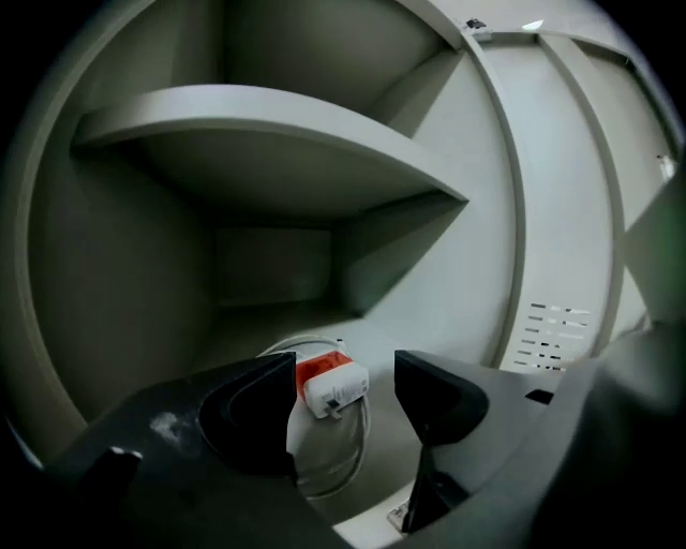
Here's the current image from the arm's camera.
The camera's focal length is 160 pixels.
Q: distance from camera to the adapter located at [331, 384]?
A: 11.3 cm
Q: Distance of the adapter located at [331, 384] relative to the point at [339, 396]?
A: 1.1 cm
Q: Which one is more distant from the lens: the point at [208, 235] or the point at [219, 337]?
A: the point at [208, 235]
